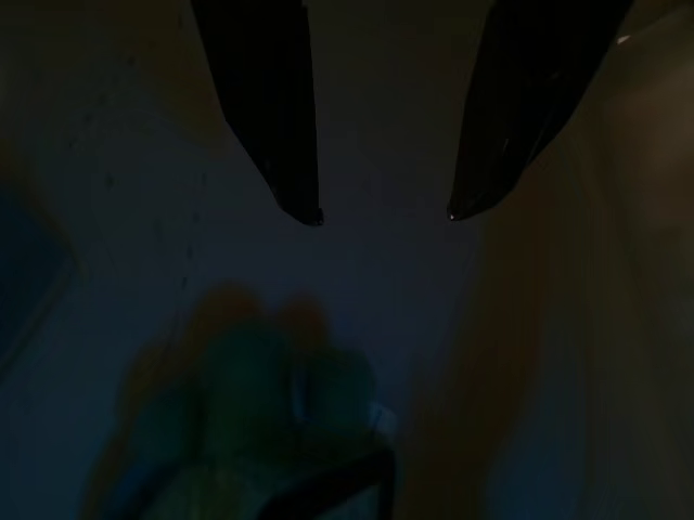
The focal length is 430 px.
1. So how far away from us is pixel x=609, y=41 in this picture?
6cm.
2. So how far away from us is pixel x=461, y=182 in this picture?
10cm.
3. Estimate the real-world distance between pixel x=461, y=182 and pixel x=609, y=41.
4cm.
